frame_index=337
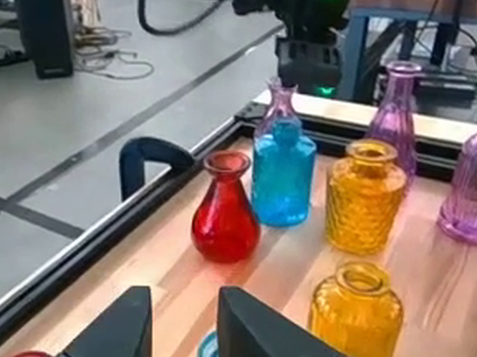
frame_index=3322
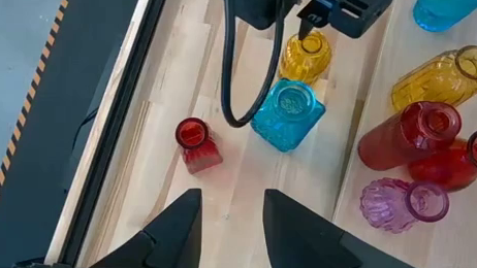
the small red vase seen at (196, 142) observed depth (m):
0.37
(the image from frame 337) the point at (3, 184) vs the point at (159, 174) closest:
point at (159, 174)
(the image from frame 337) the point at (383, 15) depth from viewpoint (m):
1.66
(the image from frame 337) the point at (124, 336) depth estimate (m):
0.08
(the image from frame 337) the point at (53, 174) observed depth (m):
2.38
